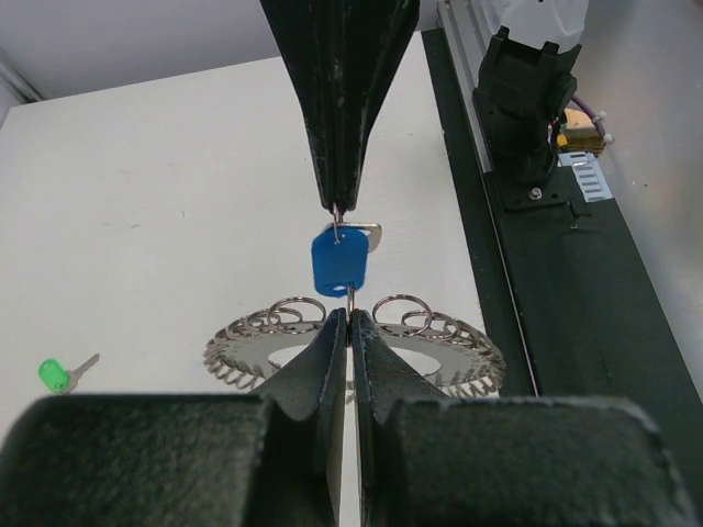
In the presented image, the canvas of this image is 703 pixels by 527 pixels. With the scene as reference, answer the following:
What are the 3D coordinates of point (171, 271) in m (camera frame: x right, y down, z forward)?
(-0.220, 0.002, 0.519)

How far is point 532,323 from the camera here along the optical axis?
424mm

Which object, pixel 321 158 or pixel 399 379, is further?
pixel 321 158

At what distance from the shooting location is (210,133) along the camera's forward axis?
0.621 meters

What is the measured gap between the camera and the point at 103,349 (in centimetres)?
48.5

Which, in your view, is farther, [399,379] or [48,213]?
[48,213]

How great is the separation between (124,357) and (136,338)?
23mm

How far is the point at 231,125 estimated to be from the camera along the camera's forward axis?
2.041 feet

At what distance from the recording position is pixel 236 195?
0.559 metres

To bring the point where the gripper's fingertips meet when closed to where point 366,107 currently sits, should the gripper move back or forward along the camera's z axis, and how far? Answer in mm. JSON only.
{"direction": "back", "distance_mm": 19}

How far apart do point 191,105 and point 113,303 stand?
0.328 metres

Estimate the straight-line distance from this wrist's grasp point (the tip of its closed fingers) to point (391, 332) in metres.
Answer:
0.026

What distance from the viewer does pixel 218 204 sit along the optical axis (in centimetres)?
55.7

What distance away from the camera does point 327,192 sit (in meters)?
0.152

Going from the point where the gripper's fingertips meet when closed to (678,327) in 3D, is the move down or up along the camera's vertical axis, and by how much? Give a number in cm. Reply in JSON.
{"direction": "down", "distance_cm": 3.7}

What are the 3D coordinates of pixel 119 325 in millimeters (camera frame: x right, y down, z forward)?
(-272, 64, 496)

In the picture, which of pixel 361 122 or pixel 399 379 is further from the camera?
pixel 361 122

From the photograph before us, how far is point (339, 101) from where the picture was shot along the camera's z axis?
0.128 metres

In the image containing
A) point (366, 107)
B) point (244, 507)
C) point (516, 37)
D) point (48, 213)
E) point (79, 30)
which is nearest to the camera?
point (244, 507)

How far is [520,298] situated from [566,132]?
22.8 cm

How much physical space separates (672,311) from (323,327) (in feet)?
1.388

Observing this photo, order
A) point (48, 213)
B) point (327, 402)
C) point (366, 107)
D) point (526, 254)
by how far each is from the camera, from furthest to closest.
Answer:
point (48, 213) → point (526, 254) → point (366, 107) → point (327, 402)

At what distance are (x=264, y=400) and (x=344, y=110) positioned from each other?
0.112 meters

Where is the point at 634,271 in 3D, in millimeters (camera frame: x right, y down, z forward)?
(282, 1, 429)

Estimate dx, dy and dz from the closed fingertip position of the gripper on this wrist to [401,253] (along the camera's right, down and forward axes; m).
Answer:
(0.055, -0.036, 0.334)

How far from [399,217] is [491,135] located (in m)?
0.143

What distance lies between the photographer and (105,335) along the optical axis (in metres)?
0.493
